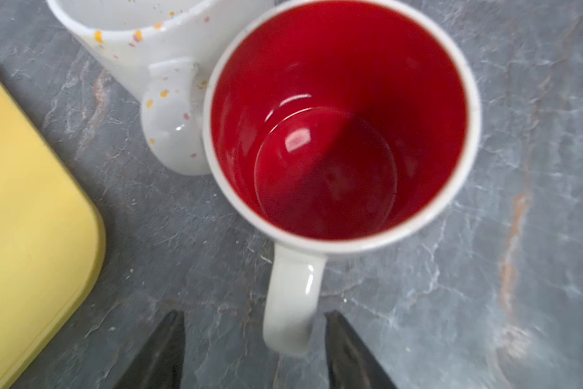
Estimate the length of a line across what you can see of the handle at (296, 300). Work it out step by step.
Physical size ≈ 1.5 cm
Opposite edges: (267, 295), (317, 305)
Size in pixels = √((317 − 267)² + (305 − 295)²) = 51 px
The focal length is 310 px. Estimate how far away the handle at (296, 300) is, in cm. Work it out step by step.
Depth = focal length × physical size ÷ size in pixels = 310 × 1.5 ÷ 51 = 9.1 cm
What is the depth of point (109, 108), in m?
0.210
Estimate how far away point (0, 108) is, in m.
0.225
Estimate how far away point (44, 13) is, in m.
0.256
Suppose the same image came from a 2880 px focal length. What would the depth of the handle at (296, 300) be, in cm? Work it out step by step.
Depth = focal length × physical size ÷ size in pixels = 2880 × 1.5 ÷ 51 = 84.7 cm
